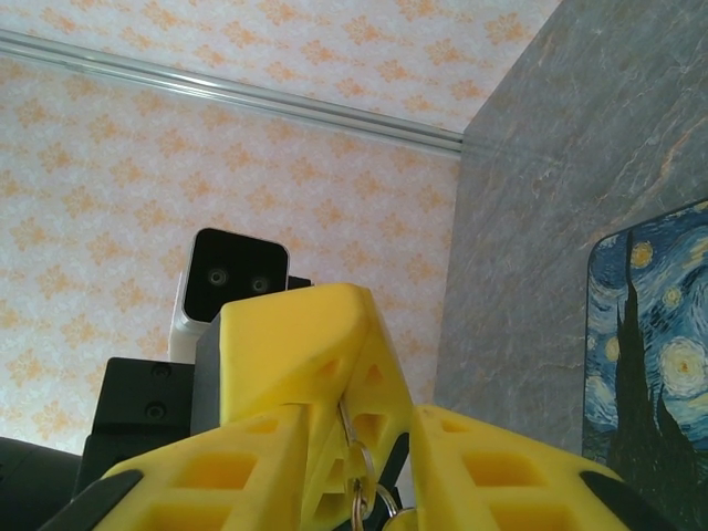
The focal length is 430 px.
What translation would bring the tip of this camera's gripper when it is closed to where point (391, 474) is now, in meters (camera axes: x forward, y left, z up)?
(0.021, -0.008, -0.021)

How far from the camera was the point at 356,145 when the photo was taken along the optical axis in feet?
2.739

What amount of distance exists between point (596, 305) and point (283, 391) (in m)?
0.197

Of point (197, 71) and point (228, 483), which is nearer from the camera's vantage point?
point (228, 483)

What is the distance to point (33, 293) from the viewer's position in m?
0.705

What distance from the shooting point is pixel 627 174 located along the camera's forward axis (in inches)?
13.05

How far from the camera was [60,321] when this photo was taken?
0.703 metres

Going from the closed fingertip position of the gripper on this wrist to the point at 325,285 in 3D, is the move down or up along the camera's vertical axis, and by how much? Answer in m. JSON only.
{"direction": "up", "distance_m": 0.030}

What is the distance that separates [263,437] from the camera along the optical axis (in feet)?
0.246

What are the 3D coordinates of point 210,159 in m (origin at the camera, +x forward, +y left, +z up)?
(0.789, 0.270, 0.187)

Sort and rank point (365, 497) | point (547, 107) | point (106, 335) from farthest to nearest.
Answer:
point (106, 335), point (547, 107), point (365, 497)

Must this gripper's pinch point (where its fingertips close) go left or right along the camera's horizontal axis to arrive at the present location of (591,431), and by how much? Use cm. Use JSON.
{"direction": "right", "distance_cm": 11.6}

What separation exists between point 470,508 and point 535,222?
0.449 metres

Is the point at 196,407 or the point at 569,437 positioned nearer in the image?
the point at 196,407

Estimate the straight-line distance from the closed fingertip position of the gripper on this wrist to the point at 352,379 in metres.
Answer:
0.010

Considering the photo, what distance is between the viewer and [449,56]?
2.097 ft

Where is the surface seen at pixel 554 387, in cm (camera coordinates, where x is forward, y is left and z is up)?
(37.4, -17.1, -10.9)

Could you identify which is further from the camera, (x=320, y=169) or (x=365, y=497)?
(x=320, y=169)

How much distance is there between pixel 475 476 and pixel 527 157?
19.71 inches

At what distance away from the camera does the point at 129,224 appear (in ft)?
2.449

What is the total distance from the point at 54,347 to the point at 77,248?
16.7 cm

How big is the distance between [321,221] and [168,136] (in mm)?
319

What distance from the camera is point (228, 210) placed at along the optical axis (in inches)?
30.56

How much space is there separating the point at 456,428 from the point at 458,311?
57.9cm

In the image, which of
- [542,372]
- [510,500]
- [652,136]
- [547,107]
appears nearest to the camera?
[510,500]

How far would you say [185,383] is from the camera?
0.148 meters

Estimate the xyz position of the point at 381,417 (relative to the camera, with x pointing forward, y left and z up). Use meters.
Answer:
(0.105, -0.006, -0.038)
